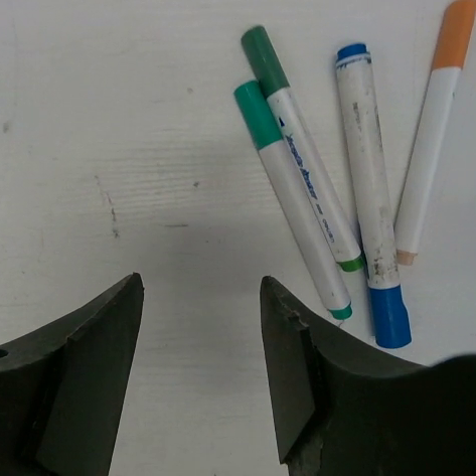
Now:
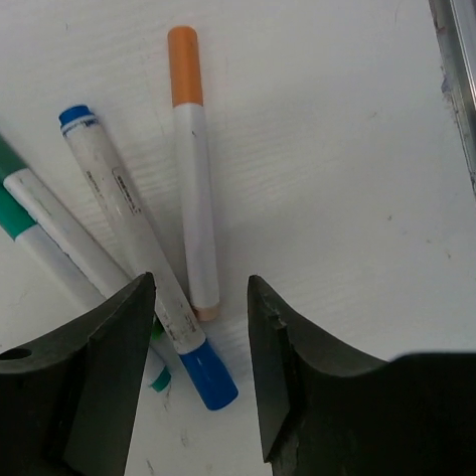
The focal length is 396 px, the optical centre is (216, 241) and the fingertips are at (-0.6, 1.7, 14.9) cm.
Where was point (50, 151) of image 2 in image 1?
[311, 78]
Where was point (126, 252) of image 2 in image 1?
[365, 183]
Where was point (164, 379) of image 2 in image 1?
[349, 310]
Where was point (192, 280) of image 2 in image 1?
[405, 224]
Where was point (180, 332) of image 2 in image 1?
[386, 268]
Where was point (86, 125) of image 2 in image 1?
[367, 61]
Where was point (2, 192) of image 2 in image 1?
[263, 103]
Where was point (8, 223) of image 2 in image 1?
[257, 133]
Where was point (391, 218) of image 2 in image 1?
out of view
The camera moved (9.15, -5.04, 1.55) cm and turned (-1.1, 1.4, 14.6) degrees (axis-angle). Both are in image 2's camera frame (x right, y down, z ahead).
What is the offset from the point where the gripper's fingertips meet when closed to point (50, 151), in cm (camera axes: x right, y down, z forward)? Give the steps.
Match in image 1: (311, 78)
Lens distortion: small
Corrected for the turn = (311, 78) rotated by (1.1, -1.4, -14.6) degrees = (257, 52)
Parallax in x = 257 − 50 = 207 px
Pixels from centre = 257 − 216 = 41 px
Depth = (focal length × move right − pixels from centre × move ahead) ÷ parallax = (396 × 9.15 − 41 × 1.55) ÷ 207 = (3623.4 − 63.55) ÷ 207 = 3559.85 ÷ 207 = 17.2 cm
Right of the camera = (x − centre x) × depth ÷ focal length = (50 − 216) × 17.2 ÷ 396 = -7.2 cm
Down from the camera = (y − centre y) × depth ÷ focal length = (151 − 241) × 17.2 ÷ 396 = -3.9 cm
From the fingertips = (right, down, depth) − fingertips = (-7.2, -3.9, 17.2) − (-0.6, 1.7, 14.9) = (-6.6, -5.6, 2.3) cm
If I closed now, would that point be between the fingertips? no
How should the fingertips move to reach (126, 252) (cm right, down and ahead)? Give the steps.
Match in image 1: (365, 183)
Lens distortion: small
Corrected for the turn = (365, 183) rotated by (1.1, -1.4, -14.6) degrees = (334, 141)
Parallax in x = 334 − 126 = 208 px
Pixels from centre = 334 − 216 = 118 px
Depth = (focal length × move right − pixels from centre × move ahead) ÷ parallax = (396 × 9.15 − 118 × 1.55) ÷ 208 = (3623.4 − 182.9) ÷ 208 = 3440.5 ÷ 208 = 16.5 cm
Right of the camera = (x − centre x) × depth ÷ focal length = (126 − 216) × 16.5 ÷ 396 = -3.8 cm
Down from the camera = (y − centre y) × depth ÷ focal length = (252 − 241) × 16.5 ÷ 396 = 0.5 cm
From the fingertips = (right, down, depth) − fingertips = (-3.8, 0.5, 16.5) − (-0.6, 1.7, 14.9) = (-3.2, -1.2, 1.6) cm
If I closed now, would that point be between the fingertips? no
